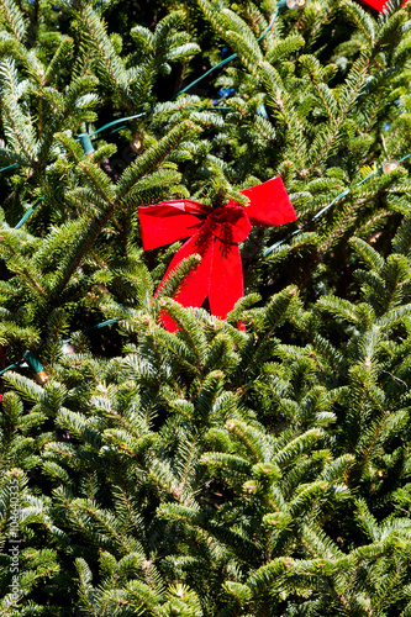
[INFO] the spot at <327, 217> vs the spot at <69, 370> farther: the spot at <327, 217>
[INFO] depth to the bow tail at <194, 279>: 84.2cm
[INFO] range the spot at <327, 217> to the bow tail at <194, 279>: 16.7cm
[INFO] the spot at <70, 274> distance from lens: 81.9cm
[INFO] distance from camera to the spot at <396, 4>: 92.6cm
